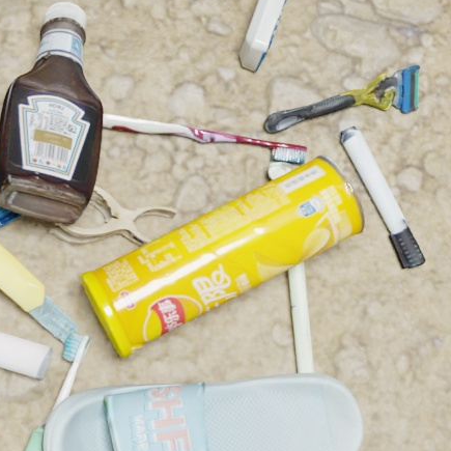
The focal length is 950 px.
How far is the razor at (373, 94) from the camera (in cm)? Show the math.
Edges: (266, 132), (419, 85)
Actual size across the line of sight ≈ 13.8 cm
Size in the image = √((419 - 266)² + (132 - 85)²) = 160 px
Distance = focal length · actual size / size in the image = 950 · 13.8 / 160 = 81.9 cm
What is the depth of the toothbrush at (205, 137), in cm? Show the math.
Edges: (103, 122), (305, 156)
Actual size across the line of sight ≈ 17.2 cm
Size in the image = √((305 - 103)² + (156 - 122)²) = 205 px
Distance = focal length · actual size / size in the image = 950 · 17.2 / 205 = 79.7 cm
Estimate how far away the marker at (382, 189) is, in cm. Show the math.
Edges: (348, 128), (416, 267)
Actual size across the line of sight ≈ 13.0 cm
Size in the image = √((416 - 348)² + (267 - 128)²) = 155 px
Distance = focal length · actual size / size in the image = 950 · 13.0 / 155 = 79.7 cm
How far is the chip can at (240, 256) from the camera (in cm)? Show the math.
Edges: (97, 318), (352, 191)
Actual size across the line of sight ≈ 21.9 cm
Size in the image = √((352 - 97)² + (318 - 191)²) = 285 px
Distance = focal length · actual size / size in the image = 950 · 21.9 / 285 = 73.0 cm
